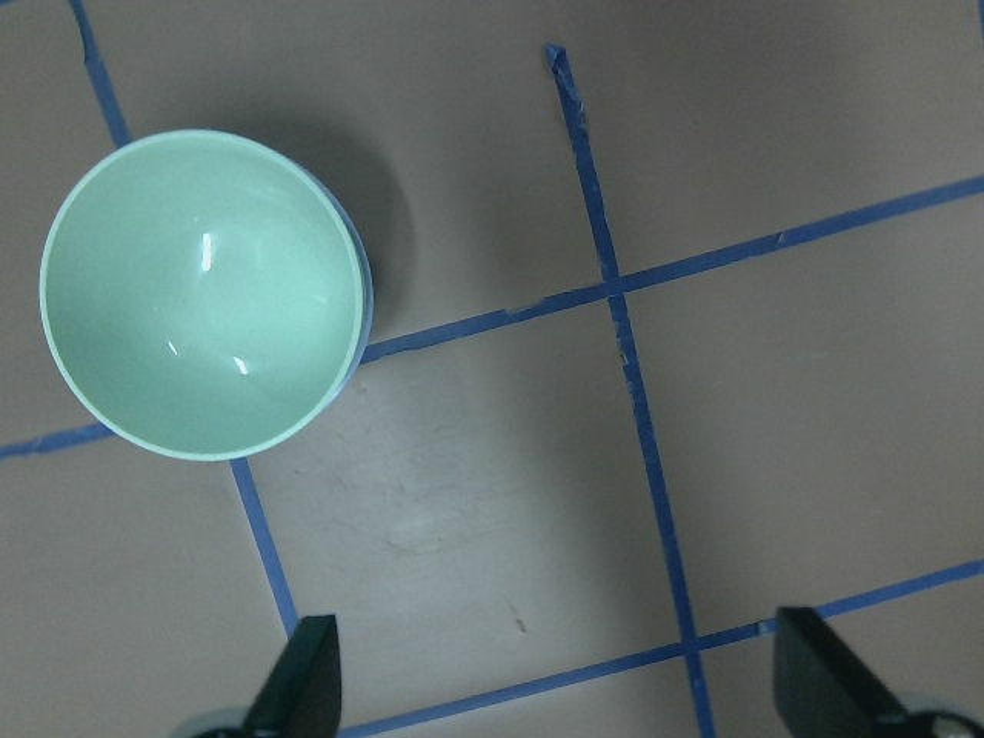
Q1. From the wrist cam's point of view, where is the green bowl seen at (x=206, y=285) relative to the gripper's aim, horizontally and vertically?
A1. Centering the claw on the green bowl means moving it 173 mm to the left and 78 mm up.

Q2. Distance the end effector must still advance to draw level with the green bowl?
A2. The fingertips would draw level with the green bowl after a forward move of 241 mm.

